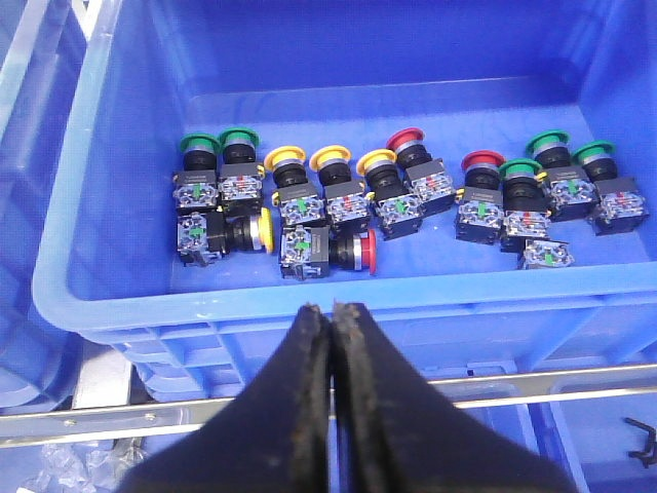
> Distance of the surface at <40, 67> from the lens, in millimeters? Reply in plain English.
Seen from the camera, the surface at <40, 67> lies at a depth of 340 mm.
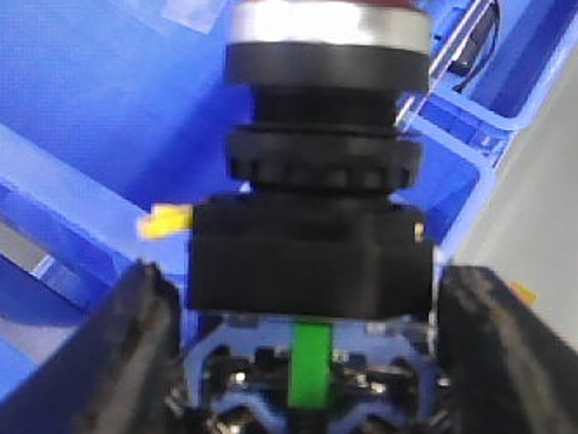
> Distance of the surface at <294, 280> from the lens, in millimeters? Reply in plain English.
Seen from the camera, the surface at <294, 280> lies at a depth of 112 mm.
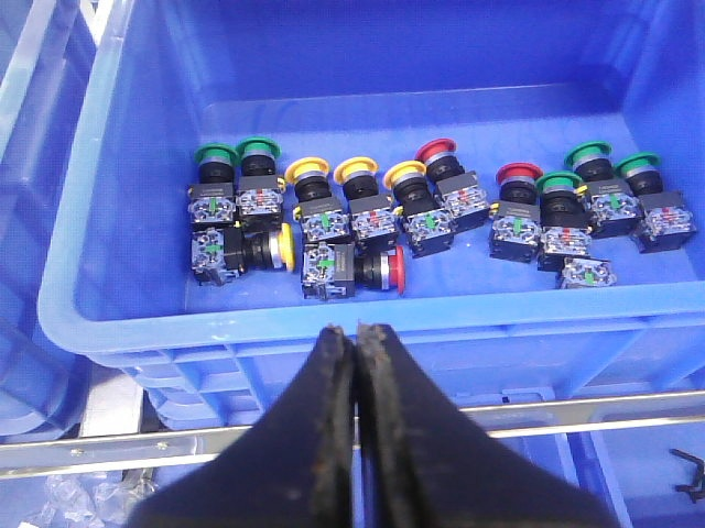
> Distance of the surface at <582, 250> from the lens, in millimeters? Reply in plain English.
Seen from the camera, the surface at <582, 250> lies at a depth of 405 mm.
